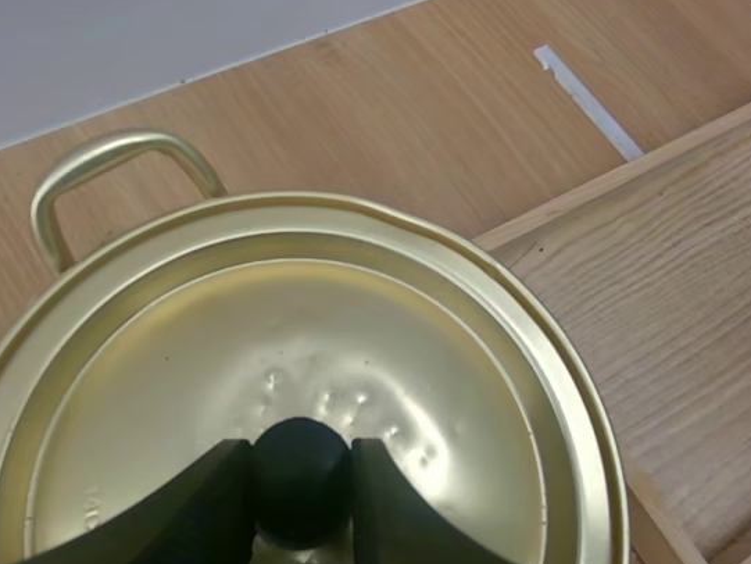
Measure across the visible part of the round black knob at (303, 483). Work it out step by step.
Real size ≈ 2.8 cm
Opposite edges: (297, 417), (309, 548)
Apparent size = sqrt((309 - 297)^2 + (548 - 417)^2) = 132 px
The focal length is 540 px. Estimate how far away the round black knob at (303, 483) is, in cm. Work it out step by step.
Distance = focal length * real size / apparent size = 540 * 2.8 / 132 = 11.5 cm
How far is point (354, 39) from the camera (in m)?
0.289
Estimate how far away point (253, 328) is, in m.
0.146
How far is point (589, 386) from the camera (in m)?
0.152
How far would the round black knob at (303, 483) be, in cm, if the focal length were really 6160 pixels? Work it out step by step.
Distance = focal length * real size / apparent size = 6160 * 2.8 / 132 = 130.7 cm
